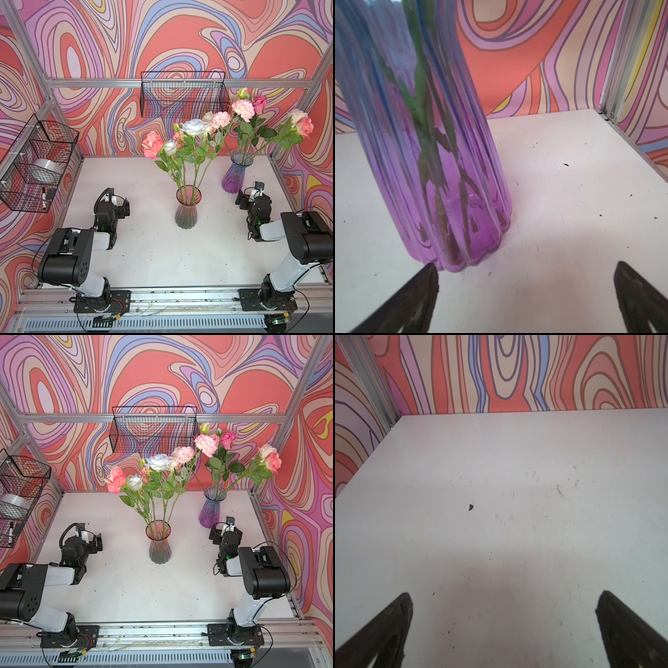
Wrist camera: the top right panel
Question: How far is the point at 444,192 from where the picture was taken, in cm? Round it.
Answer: Approximately 13 cm

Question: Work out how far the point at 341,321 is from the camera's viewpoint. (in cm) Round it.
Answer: Approximately 17 cm

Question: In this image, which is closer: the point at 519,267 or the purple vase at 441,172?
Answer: The purple vase at 441,172

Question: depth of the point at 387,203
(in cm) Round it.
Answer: Approximately 14 cm

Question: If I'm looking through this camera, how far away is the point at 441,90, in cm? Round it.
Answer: Approximately 10 cm

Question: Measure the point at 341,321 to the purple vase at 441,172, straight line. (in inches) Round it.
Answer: Approximately 6 in

